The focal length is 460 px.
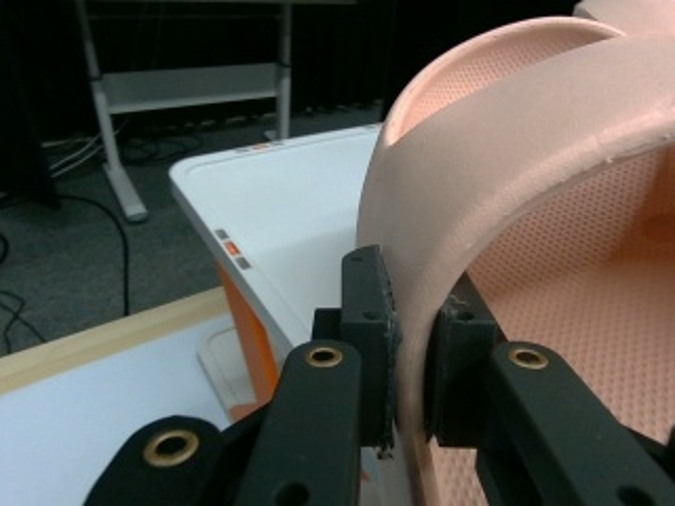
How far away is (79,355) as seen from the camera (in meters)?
0.39

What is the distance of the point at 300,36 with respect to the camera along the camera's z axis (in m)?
2.23

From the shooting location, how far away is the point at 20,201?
1.69 meters

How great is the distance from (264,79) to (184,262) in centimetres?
96.8

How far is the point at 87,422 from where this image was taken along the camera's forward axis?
335 mm

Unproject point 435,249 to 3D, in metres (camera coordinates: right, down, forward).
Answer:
(0.016, -0.001, 0.075)

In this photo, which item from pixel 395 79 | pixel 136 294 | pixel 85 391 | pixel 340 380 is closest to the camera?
pixel 340 380

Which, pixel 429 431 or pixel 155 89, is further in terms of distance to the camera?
pixel 155 89

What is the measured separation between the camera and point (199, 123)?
7.590ft

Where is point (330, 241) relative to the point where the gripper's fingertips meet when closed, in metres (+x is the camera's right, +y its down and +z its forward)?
(-0.018, -0.014, 0.130)

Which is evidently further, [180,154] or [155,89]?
[180,154]

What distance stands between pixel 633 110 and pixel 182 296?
144.1 centimetres

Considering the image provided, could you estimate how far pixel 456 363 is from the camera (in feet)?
0.24

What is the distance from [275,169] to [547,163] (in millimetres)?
247

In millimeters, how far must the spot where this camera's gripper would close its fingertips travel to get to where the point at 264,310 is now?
101

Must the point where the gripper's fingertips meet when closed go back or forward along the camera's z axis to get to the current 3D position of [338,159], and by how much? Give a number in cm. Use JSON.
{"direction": "forward", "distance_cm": 20.8}

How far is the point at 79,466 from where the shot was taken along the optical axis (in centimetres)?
31.0

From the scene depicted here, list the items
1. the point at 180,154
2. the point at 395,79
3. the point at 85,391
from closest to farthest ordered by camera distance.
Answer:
the point at 85,391, the point at 395,79, the point at 180,154

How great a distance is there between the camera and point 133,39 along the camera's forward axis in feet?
5.76

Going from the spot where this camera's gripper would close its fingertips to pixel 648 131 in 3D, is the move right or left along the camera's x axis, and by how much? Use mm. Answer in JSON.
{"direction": "right", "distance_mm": 31}

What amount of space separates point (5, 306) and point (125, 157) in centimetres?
91.2

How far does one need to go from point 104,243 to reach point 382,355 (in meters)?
1.68

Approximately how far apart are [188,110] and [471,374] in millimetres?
2400

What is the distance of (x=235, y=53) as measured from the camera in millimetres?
1976

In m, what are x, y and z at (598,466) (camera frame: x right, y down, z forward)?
(0.028, 0.023, 0.047)

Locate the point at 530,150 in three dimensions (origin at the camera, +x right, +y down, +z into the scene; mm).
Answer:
(31, -16, 71)
